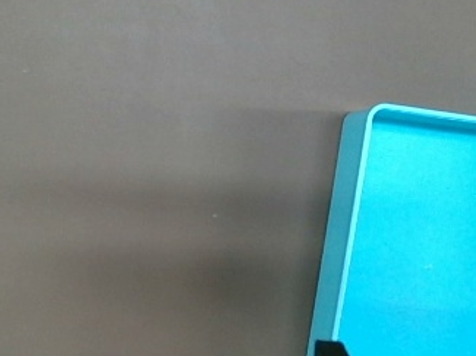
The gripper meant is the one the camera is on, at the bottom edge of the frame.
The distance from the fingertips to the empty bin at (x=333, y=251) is forty centimetres.
